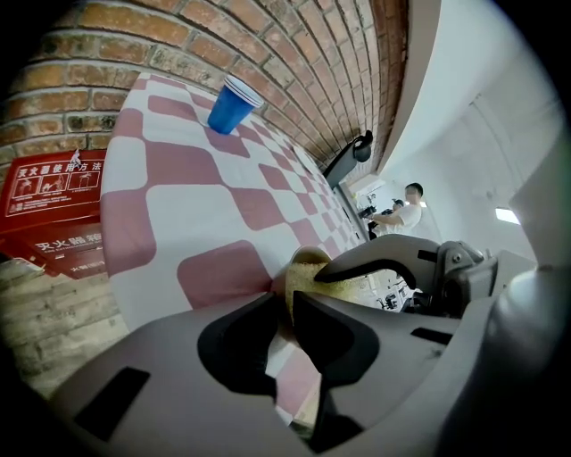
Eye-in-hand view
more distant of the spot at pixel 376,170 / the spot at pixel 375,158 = the spot at pixel 376,170
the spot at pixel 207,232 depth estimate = 4.7 inches
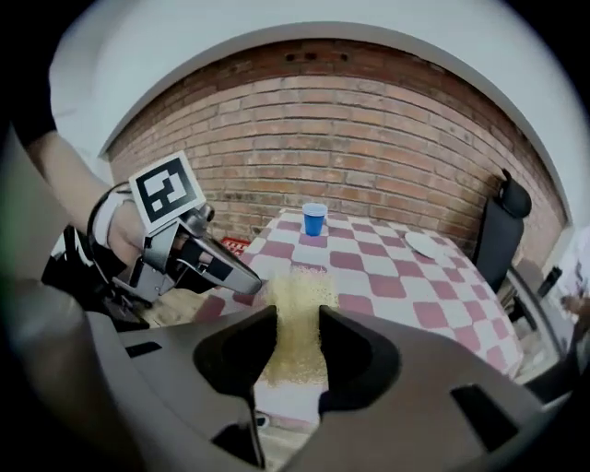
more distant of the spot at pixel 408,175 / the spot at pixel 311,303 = the spot at pixel 408,175
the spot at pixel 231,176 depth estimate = 23.9 inches
